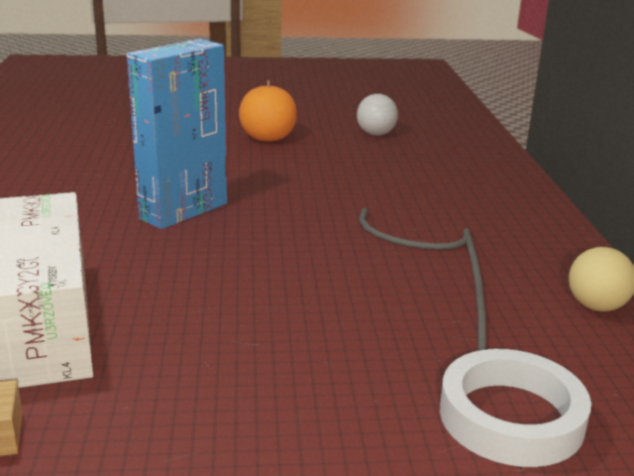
Estimate how far the point at (459, 243) lies from the ball seen at (377, 114) in the physical scene. Tell me briefly.
Straight line: 32.8cm.
When you look at this picture and think about how far things are from the camera, which would you say is nearer, the point at (459, 243) or the ball seen at (377, 114)? Answer in a sentence.
I'd say the point at (459, 243).
The point at (385, 112) and the point at (183, 148): which of them is farther from the lens? Answer in a sentence.
The point at (385, 112) is the farther one.
Is the gap between the camera and the box seen at (178, 130) smaller than 190cm?
Yep
Between the point at (309, 88) and the point at (582, 221), which is at greater depth? Tell me briefly.
Looks like the point at (309, 88).
Find the depth of the point at (21, 343). Tell me briefly.
Roughly 58.2cm from the viewpoint.
I want to know how far the point at (600, 188) is from the camera. Tell me briefly.
About 130.4cm.
